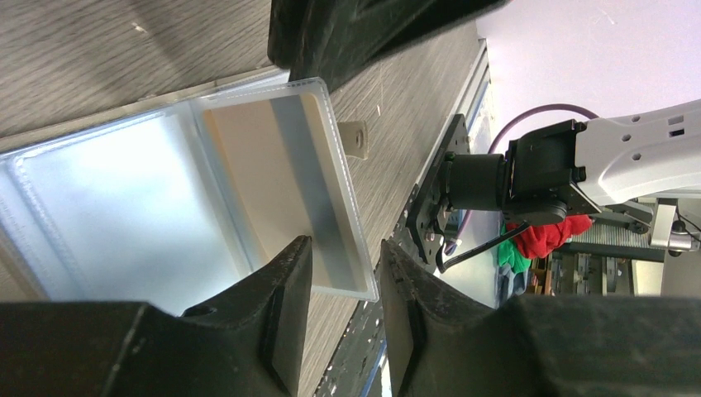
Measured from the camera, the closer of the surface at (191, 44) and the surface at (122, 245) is the surface at (122, 245).
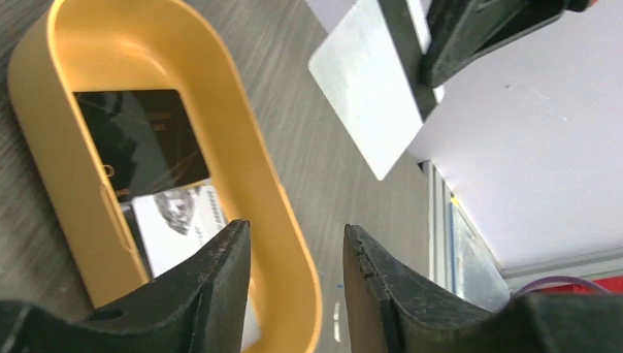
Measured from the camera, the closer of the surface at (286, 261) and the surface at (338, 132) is the surface at (286, 261).
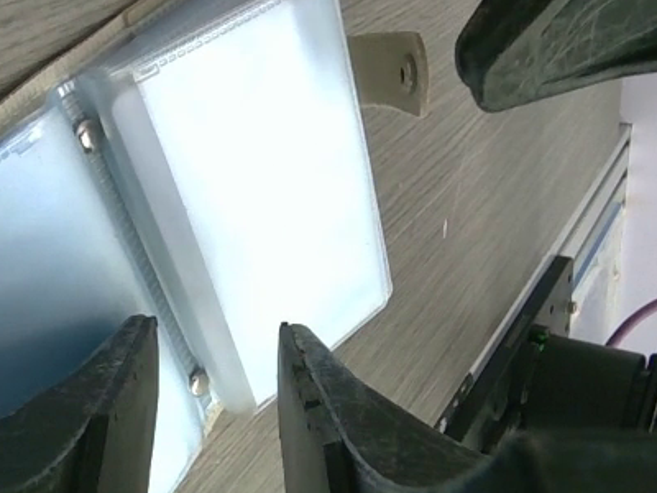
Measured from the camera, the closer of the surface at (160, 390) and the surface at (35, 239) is the surface at (35, 239).
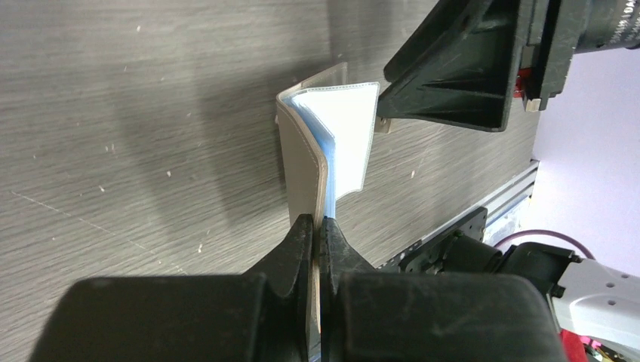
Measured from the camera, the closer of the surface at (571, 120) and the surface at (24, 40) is the surface at (24, 40).
